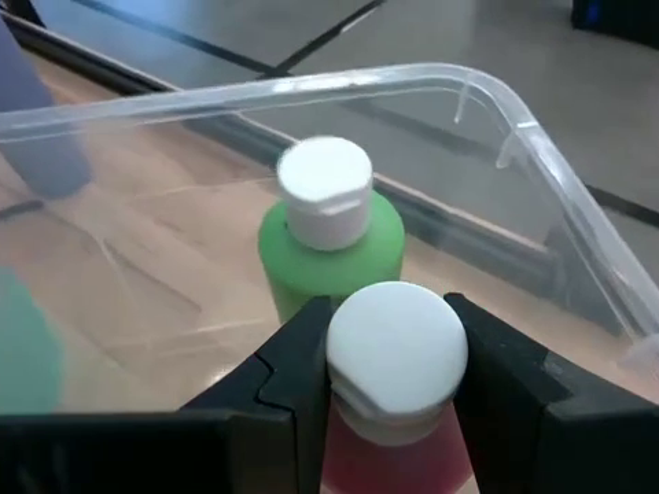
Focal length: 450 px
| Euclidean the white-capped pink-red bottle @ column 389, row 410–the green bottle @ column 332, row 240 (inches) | 2.5 |
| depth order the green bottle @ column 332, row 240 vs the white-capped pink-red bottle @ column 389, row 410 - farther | green bottle |
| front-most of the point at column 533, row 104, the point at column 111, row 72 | point at column 111, row 72 |
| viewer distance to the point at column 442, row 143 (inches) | 7.9 |
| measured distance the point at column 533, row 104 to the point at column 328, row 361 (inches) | 80.8 |
